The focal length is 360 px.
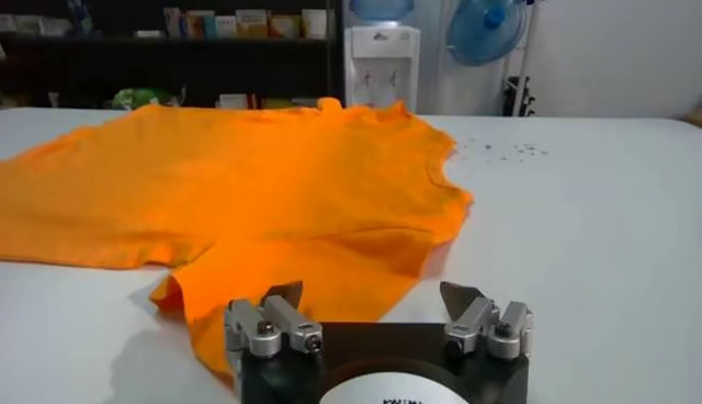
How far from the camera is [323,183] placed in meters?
0.395

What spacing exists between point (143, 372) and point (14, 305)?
122 mm

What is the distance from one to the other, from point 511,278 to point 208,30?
1846mm

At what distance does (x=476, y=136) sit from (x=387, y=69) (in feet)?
3.336

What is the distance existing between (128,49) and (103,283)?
2023 millimetres

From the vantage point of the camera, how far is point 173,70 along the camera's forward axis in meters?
1.849

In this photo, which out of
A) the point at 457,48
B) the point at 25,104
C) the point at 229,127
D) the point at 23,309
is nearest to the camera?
the point at 23,309

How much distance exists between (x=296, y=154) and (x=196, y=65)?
5.452 feet

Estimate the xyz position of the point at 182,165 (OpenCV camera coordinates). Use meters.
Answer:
(-0.210, -0.050, 0.441)

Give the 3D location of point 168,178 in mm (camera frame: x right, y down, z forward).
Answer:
(-210, -31, 406)

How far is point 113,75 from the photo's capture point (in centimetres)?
189.1

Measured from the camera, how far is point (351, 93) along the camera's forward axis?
149.7 cm

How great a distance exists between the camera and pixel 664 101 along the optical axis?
1743mm

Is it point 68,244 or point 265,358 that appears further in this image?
point 68,244

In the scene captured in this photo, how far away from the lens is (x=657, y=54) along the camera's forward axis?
1648mm

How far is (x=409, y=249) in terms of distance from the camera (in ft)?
0.851

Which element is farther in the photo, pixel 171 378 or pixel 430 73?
pixel 430 73

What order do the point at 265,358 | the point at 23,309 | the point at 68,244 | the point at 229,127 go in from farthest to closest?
the point at 229,127, the point at 68,244, the point at 23,309, the point at 265,358

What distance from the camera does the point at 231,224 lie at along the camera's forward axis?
324mm

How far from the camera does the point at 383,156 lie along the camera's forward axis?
0.456 m

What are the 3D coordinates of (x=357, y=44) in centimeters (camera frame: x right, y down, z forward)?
(0.8, -61.9, 138.9)

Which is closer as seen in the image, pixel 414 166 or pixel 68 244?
pixel 68 244

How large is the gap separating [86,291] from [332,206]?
0.202 metres
